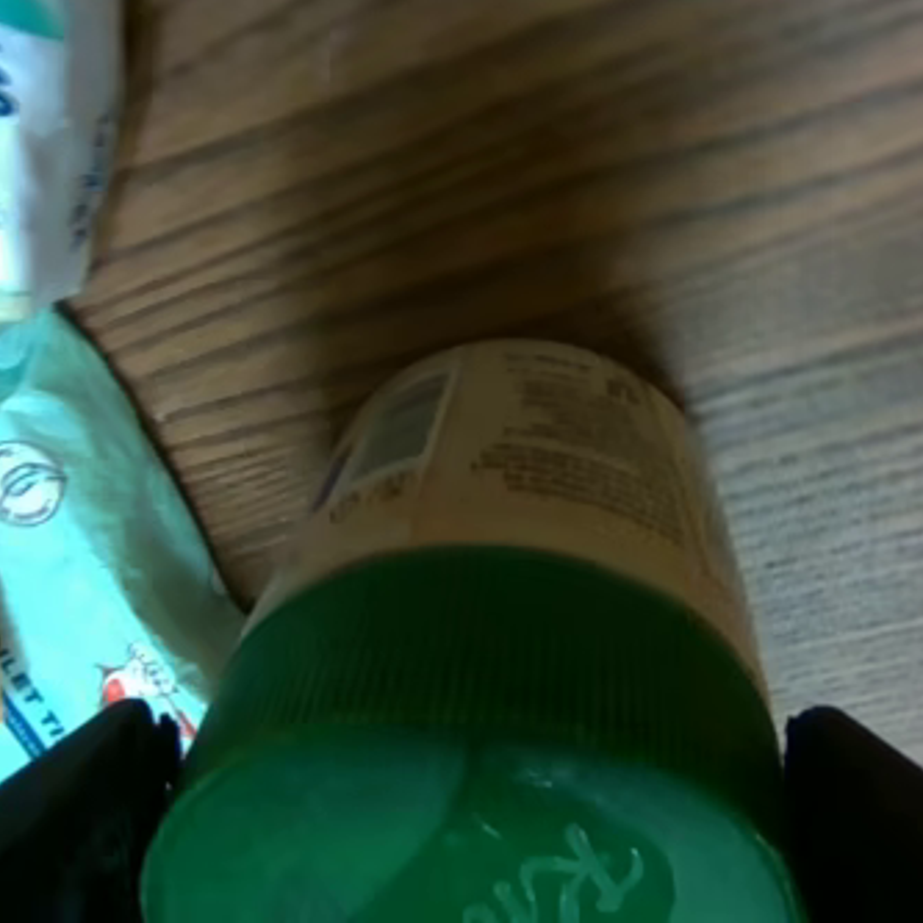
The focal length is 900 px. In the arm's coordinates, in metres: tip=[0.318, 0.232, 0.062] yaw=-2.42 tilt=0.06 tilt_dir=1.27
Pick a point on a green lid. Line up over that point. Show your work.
Green lid: at (483, 730)
Spot straight below the gripper: (523, 441)
Error right in the picture: about -0.001 m
Error up in the picture: about 0.022 m, ignoring height (the point only appears below the landing spot because of the viewpoint)
Picture right, in the arm's axes = (cos(yaw), sin(yaw)) = (cos(-2.42), sin(-2.42)) = (-0.751, -0.661)
Picture up, in the arm's axes = (-sin(yaw), cos(yaw)) = (0.661, -0.751)
Move = error right * picture right + error up * picture up = -0.001 * (-0.751, -0.661) + 0.022 * (0.661, -0.751) = (0.015, -0.016) m
Goal = tip + move = (0.318, 0.232) + (0.015, -0.016) = (0.333, 0.216) m
Length of the move = sqrt(0.015^2 + (-0.016)^2) = 0.022 m
Lined up to begin with (within 0.02 m)? 0.022 >= 0.02, so no
